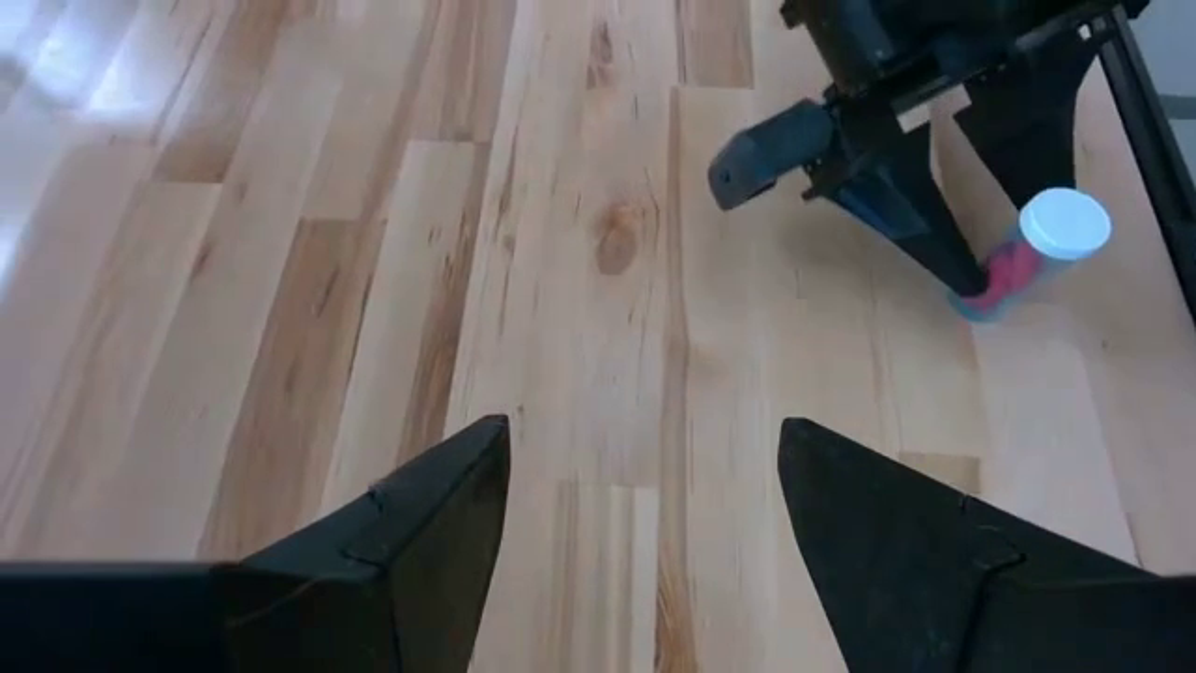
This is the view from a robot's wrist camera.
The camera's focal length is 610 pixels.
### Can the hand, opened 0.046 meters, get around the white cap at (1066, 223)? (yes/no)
Yes.

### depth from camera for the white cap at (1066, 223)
20.7 centimeters, roughly.

